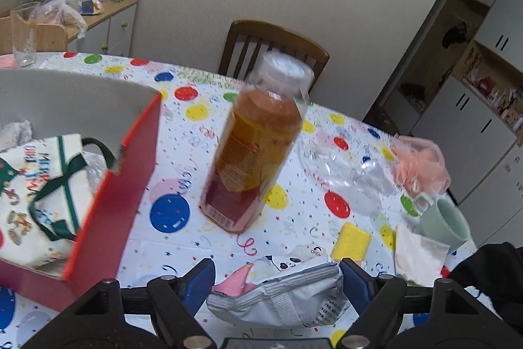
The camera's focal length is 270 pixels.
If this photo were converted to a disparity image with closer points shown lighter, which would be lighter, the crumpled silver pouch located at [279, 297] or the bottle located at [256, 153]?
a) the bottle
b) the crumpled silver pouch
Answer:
b)
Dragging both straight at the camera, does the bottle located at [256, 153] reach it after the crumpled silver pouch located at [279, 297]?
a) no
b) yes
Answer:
b)
